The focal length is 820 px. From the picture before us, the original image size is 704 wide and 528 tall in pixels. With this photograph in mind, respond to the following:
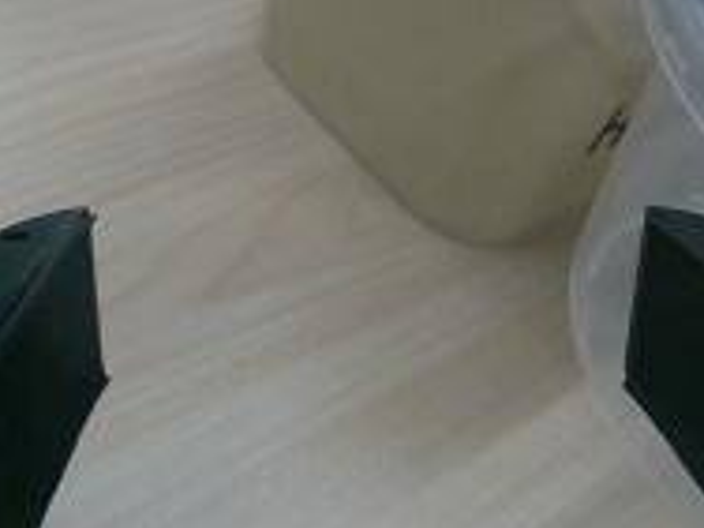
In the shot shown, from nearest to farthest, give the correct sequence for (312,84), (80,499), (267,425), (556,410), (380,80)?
(80,499), (267,425), (556,410), (380,80), (312,84)

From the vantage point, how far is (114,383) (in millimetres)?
223

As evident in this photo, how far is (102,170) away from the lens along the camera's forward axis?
0.272 meters

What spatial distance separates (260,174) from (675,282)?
8.25 inches

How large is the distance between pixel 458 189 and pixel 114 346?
0.119 m

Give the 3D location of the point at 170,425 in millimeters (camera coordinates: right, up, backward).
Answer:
(-49, -43, -220)

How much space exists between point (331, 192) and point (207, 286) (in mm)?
61

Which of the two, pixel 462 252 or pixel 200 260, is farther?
pixel 462 252

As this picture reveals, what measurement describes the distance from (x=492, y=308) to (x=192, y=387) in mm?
100

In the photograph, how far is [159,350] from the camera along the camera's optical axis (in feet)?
0.764

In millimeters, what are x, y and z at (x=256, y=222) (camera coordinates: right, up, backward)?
(-32, 14, -271)

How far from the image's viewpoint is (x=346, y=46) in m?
0.276

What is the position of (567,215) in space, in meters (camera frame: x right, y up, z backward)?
(0.079, 0.018, -0.303)

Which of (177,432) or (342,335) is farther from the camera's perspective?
(342,335)

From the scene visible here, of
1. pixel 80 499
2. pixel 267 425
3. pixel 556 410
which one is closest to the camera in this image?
pixel 80 499

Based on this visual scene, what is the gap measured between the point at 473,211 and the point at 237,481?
0.117 metres

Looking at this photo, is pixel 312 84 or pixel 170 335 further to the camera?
pixel 312 84

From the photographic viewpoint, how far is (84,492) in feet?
0.667

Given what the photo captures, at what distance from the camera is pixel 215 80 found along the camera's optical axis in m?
0.314

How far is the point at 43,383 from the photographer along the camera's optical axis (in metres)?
0.081

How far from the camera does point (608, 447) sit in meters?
0.244

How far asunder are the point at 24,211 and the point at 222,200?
0.064 m

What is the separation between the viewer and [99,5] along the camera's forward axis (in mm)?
330
